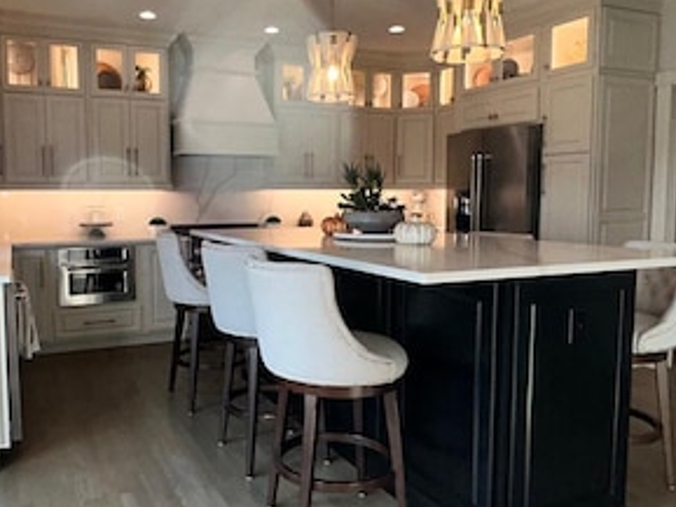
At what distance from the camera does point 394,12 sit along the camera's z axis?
5.15m

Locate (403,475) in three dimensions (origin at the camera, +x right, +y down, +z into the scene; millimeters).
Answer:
(220, 801, 2300)

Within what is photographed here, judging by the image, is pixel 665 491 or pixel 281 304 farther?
pixel 665 491

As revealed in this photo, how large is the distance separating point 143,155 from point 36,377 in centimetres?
213

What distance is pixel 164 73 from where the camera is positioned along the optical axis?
5.51 meters

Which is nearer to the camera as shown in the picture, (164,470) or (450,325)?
(450,325)

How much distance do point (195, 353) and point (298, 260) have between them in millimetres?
1116

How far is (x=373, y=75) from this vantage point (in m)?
6.60

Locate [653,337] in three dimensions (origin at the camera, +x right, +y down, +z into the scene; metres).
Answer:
(1.29, 0.35, 2.77)

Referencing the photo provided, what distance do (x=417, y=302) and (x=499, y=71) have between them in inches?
146

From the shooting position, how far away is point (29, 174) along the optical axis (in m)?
4.96

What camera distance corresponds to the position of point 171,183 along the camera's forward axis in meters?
5.68

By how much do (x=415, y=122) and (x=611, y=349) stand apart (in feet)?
15.3

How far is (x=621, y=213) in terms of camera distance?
193 inches

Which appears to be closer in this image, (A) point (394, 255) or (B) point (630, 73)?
(A) point (394, 255)

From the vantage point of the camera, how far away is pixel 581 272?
218 centimetres

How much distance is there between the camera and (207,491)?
2687mm

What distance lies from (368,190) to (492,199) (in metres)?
2.57

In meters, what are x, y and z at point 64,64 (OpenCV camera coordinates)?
(-2.36, -1.62, 5.11)

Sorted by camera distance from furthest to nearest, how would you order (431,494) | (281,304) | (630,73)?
(630,73), (431,494), (281,304)

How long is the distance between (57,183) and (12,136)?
0.51 m

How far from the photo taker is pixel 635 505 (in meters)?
2.73

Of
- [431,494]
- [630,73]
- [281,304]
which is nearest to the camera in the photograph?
[281,304]
